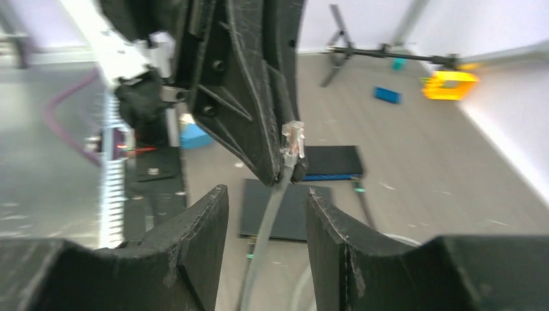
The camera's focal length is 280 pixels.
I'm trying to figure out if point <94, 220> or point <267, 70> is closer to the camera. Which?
point <267, 70>
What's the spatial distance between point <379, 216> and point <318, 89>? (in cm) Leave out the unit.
34.0
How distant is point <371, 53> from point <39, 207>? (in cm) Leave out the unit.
75.7
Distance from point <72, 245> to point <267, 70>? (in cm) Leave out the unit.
13.4
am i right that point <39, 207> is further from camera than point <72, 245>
yes
